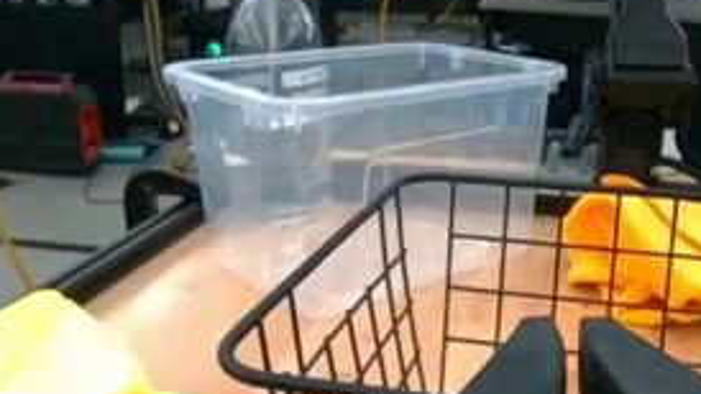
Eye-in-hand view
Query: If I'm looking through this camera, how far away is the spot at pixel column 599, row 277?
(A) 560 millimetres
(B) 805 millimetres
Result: (A) 560 millimetres
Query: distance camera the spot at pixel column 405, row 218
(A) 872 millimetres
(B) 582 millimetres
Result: (B) 582 millimetres
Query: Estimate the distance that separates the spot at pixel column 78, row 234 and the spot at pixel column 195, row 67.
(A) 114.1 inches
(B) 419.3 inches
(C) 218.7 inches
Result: (A) 114.1 inches
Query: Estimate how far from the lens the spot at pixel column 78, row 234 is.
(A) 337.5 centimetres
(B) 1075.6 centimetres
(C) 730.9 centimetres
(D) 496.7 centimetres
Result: (A) 337.5 centimetres
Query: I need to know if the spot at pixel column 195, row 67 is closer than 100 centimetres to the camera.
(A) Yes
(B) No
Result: (A) Yes
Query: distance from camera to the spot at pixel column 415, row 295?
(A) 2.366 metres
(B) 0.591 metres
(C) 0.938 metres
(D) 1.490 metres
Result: (B) 0.591 metres
